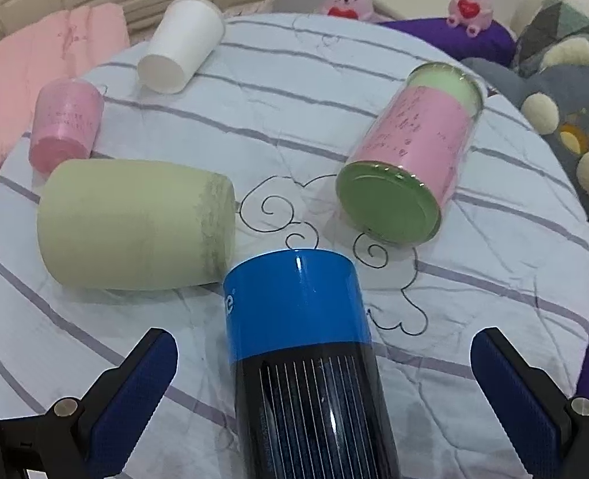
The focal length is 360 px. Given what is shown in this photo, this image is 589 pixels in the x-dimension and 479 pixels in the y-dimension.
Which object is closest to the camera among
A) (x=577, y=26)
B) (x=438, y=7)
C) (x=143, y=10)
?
(x=577, y=26)

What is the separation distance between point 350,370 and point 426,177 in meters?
0.104

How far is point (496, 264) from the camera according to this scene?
0.205 metres

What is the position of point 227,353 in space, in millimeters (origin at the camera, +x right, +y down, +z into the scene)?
(-37, 61, 183)

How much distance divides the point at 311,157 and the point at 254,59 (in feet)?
0.510

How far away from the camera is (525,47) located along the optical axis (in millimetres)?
661

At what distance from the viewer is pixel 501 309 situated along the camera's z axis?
188 millimetres

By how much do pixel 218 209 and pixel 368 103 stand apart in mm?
189

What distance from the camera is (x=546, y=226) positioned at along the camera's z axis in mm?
218

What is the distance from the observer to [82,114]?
24.0cm

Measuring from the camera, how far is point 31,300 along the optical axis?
19.8cm

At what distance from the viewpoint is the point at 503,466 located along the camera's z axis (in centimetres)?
13.9

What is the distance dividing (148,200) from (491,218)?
219 mm

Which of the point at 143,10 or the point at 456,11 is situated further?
the point at 143,10

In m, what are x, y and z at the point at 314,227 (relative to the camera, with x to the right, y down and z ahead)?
(0.012, -0.008, 0.226)

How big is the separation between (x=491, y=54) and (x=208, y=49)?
0.709 m

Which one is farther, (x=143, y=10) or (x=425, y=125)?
(x=143, y=10)

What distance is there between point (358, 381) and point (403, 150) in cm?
11.7

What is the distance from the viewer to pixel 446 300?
0.195 meters

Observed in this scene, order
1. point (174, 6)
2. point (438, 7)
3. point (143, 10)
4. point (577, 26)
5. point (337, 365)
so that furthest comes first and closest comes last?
point (143, 10) > point (438, 7) > point (577, 26) > point (174, 6) > point (337, 365)

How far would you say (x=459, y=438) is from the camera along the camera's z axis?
0.151 metres

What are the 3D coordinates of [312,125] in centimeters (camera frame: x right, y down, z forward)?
(1.4, -9.1, 27.5)

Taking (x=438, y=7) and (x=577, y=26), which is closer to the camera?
(x=577, y=26)
